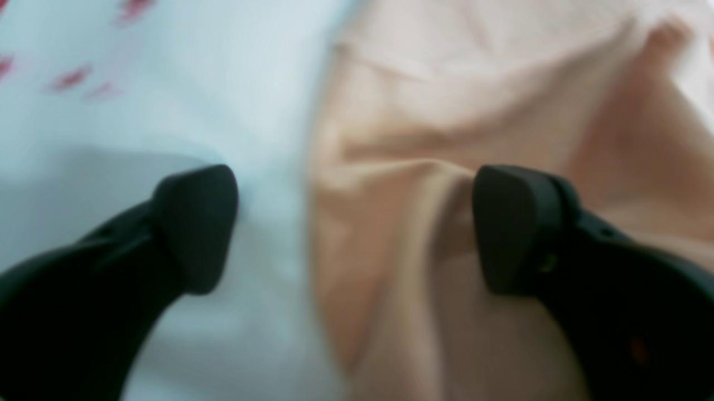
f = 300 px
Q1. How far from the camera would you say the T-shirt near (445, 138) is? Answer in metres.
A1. 0.107 m

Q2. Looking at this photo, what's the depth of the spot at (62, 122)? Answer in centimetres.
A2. 10.8 cm

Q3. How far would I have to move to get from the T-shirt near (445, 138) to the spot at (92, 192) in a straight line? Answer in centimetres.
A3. 12.7 cm

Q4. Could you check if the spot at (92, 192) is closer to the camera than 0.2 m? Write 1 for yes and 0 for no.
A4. 1

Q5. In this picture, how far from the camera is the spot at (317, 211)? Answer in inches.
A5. 3.9 in

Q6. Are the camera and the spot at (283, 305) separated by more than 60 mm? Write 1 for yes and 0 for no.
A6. 1

